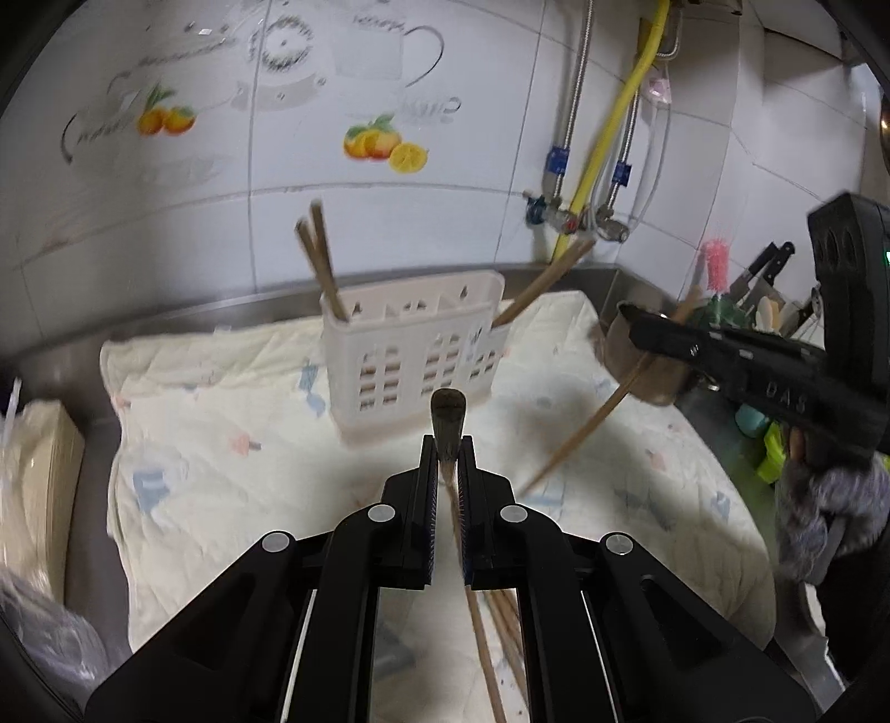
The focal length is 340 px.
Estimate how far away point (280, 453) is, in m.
0.30
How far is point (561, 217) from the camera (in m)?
0.42
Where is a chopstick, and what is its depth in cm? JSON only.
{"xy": [557, 270], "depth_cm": 30.5}
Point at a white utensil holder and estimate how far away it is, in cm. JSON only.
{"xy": [415, 337], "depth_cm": 28.7}
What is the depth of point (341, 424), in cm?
32.4
